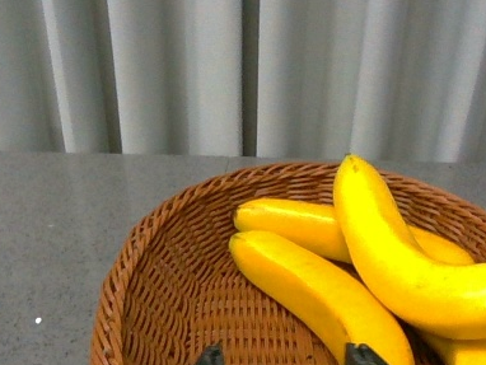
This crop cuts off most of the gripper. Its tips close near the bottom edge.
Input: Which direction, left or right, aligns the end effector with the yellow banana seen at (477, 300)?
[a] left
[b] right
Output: [b]
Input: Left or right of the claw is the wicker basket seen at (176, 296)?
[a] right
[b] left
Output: [b]
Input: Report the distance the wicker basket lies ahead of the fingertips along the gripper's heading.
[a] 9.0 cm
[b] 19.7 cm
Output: [b]
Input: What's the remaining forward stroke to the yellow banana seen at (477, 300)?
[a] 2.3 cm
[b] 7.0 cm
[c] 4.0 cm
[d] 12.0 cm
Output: [d]
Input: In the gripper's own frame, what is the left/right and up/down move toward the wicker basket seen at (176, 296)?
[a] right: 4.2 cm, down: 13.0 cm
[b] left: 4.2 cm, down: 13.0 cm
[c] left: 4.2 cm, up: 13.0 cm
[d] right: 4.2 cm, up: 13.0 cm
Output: [b]
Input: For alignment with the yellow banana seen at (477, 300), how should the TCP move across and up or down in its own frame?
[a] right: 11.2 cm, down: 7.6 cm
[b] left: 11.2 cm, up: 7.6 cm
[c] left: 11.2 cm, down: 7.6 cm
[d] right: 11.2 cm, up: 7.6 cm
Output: [a]
